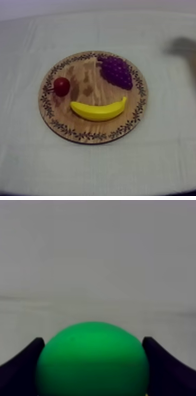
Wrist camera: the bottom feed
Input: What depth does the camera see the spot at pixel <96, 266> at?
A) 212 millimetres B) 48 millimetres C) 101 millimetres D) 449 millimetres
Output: D) 449 millimetres
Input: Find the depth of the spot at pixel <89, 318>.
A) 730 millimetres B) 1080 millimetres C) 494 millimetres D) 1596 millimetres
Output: C) 494 millimetres
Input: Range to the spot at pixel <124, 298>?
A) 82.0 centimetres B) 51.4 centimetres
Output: B) 51.4 centimetres
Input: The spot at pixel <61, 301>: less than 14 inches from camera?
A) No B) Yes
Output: A) No
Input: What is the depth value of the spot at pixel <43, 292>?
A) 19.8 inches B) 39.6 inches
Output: A) 19.8 inches
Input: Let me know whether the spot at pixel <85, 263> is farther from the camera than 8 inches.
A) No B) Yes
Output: B) Yes
